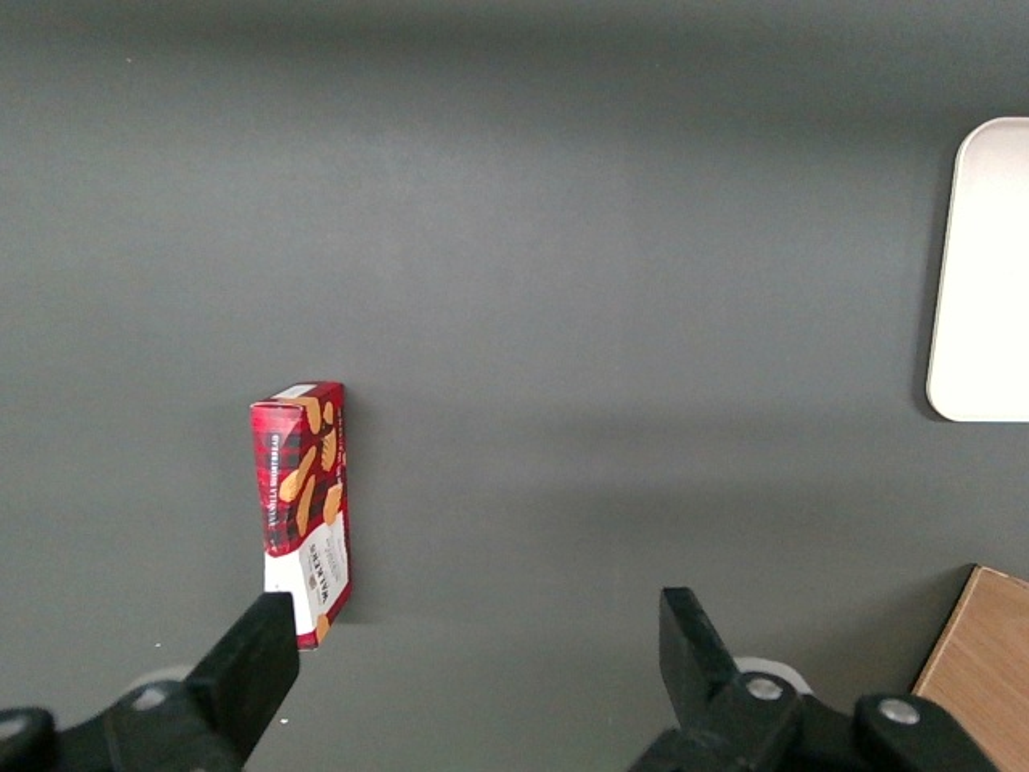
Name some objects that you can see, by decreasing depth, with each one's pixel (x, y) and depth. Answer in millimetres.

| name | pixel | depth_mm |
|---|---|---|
| white rectangular tray | [979, 359] | 546 |
| brown wooden block | [978, 668] | 537 |
| red shortbread cookie box | [298, 431] | 457 |

